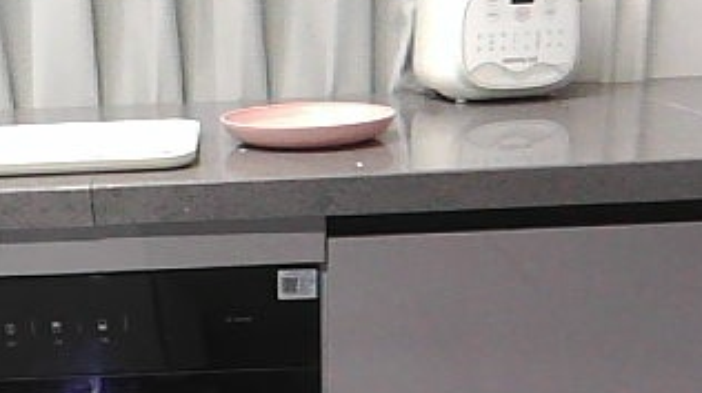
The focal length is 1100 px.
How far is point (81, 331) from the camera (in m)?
1.13
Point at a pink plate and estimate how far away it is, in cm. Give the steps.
Position in the image: (307, 127)
Edge pixels: (225, 125), (387, 125)
Apparent size = 387 − 225 = 162 px
Real size ≈ 18.7 cm
Depth = focal length × real size ÷ apparent size = 1100 × 18.7 ÷ 162 = 127.0 cm
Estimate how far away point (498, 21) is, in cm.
141.9
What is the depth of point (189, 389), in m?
1.14
